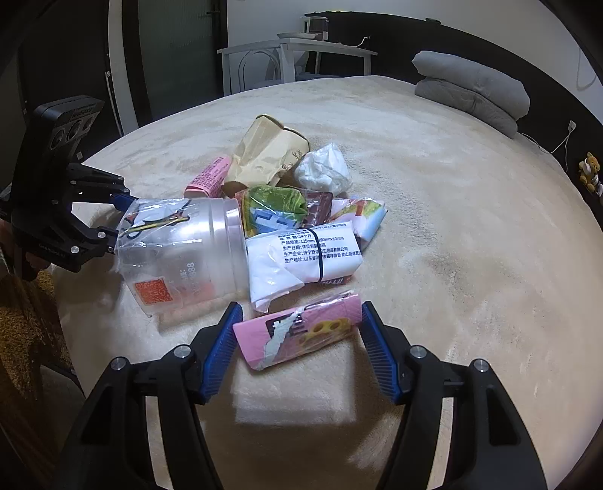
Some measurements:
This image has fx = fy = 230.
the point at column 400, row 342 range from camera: 82 millimeters.
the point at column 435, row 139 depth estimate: 362 millimeters.
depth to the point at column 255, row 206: 164 millimeters.
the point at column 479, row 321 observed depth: 130 millimeters.
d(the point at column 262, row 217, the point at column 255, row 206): 10 millimeters.
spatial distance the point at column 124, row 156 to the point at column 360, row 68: 1798 millimeters.
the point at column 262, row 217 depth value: 163 millimeters.
